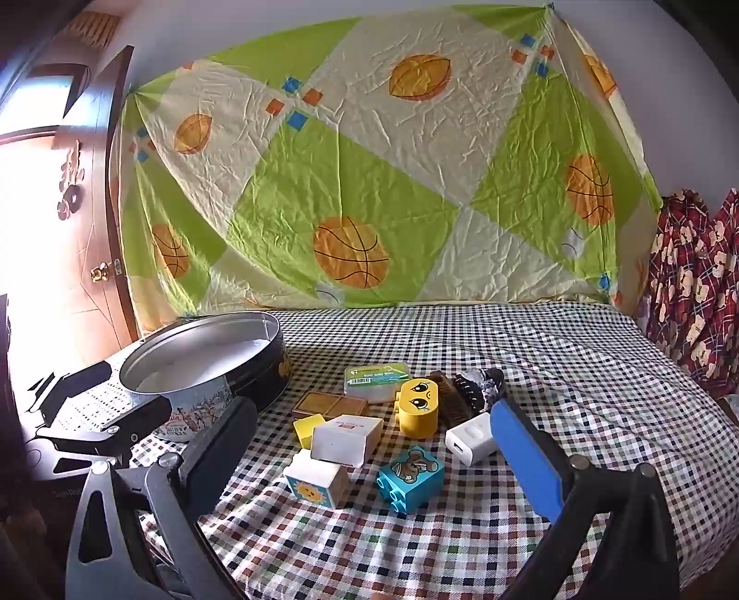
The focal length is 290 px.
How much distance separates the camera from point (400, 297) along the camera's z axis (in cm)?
60.3

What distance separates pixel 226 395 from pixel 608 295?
73.3 cm

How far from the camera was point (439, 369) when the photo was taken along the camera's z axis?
0.37 meters

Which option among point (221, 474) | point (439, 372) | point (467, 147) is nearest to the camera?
point (221, 474)

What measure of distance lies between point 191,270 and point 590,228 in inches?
38.40

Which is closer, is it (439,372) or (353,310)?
(439,372)

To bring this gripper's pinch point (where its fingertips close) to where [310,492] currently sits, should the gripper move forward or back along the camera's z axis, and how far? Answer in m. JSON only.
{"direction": "forward", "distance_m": 0.052}

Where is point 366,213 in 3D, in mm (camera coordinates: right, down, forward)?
(-13, -209, 538)

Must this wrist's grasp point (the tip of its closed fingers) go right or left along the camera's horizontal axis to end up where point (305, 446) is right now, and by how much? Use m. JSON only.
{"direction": "left", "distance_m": 0.062}

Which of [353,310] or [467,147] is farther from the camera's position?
[353,310]

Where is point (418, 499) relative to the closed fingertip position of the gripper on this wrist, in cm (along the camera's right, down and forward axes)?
(3.2, 9.4, 4.4)

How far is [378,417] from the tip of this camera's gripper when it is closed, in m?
0.17

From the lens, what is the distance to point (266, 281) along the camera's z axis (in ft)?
2.12

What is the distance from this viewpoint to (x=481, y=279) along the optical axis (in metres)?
0.56

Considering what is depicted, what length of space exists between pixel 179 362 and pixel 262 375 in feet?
0.83

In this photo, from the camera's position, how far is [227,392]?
265mm

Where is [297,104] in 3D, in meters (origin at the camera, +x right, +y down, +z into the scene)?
(-0.162, -0.459, 0.465)

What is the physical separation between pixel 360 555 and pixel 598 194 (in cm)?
71.5

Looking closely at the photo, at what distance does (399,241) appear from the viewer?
1.809ft

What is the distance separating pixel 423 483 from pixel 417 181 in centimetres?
50.8

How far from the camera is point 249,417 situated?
0.322 feet

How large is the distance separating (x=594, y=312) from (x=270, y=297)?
28.58 inches

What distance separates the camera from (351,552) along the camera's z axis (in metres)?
0.14

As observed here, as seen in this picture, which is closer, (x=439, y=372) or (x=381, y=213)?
(x=439, y=372)

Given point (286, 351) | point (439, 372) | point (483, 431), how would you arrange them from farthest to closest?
point (286, 351) > point (439, 372) > point (483, 431)

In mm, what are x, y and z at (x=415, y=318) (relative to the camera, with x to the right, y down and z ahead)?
(83, 1, 547)

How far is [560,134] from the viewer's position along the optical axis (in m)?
0.41
